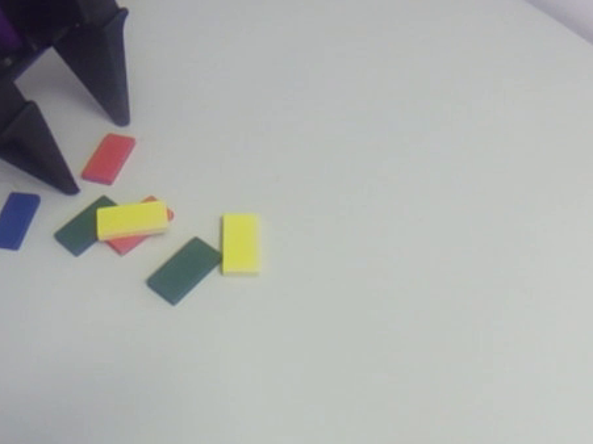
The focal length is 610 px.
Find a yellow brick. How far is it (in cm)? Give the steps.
Pixel: (132, 218)
Opposite edges: (96, 224), (167, 215)
Span in the image = sqrt((167 - 96)**2 + (224 - 215)**2) = 72 px
True span ~ 4.3 cm
Depth = focal length * true span / span in the image = 610 * 4.3 / 72 = 36.4 cm
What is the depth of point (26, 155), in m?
0.328
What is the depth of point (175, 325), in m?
0.328
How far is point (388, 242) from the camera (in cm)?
35.8
